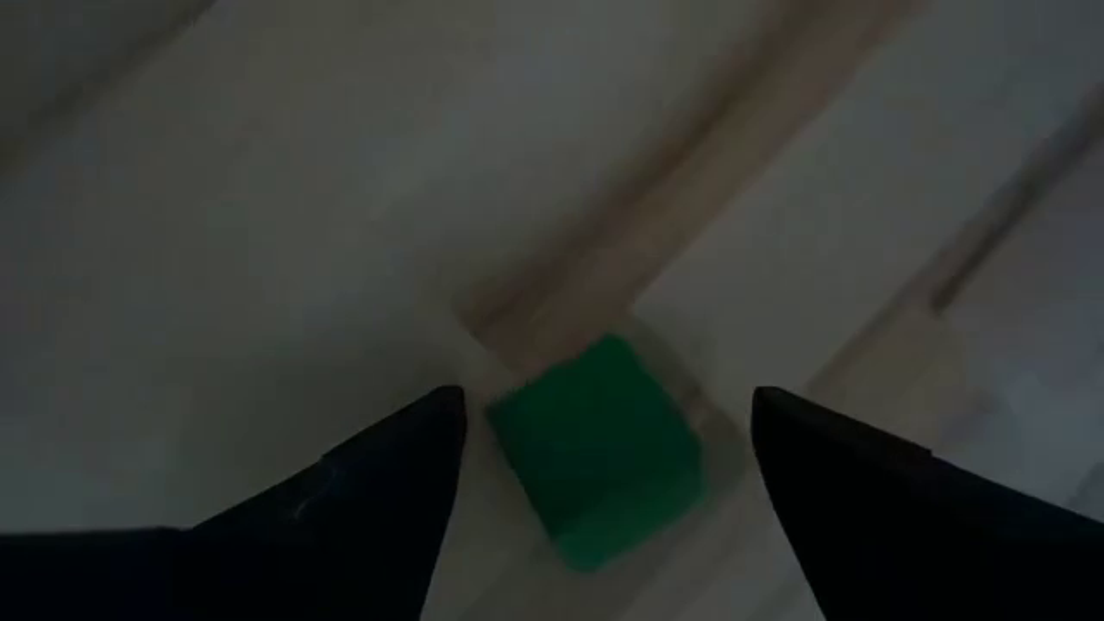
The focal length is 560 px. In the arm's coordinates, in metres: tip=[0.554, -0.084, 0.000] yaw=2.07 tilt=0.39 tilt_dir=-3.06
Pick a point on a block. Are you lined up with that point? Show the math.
Block: pixel (594, 452)
Going straight down, the gripper lands at: (610, 408)
Error right in the image ≈ -0.004 m
Error up in the image ≈ -0.008 m
Image right, in the arm's axes = (cos(yaw), sin(yaw)) = (cos(2.07), sin(2.07)) = (-0.479, 0.878)
Image up, in the arm's axes = (-sin(yaw), cos(yaw)) = (-0.878, -0.479)
Move = error right × image right + error up × image up = -0.004 × (-0.479, 0.878) + (-0.008) × (-0.878, -0.479) = (0.009, 0.000) m
Goal = tip + move = (0.554, -0.084) + (0.009, 0.000) = (0.563, -0.084) m
Distance to move = √(0.009² + 0.000²) = 0.009 m
Lined up (within 0.02 m)? 0.009 < 0.02, so yes
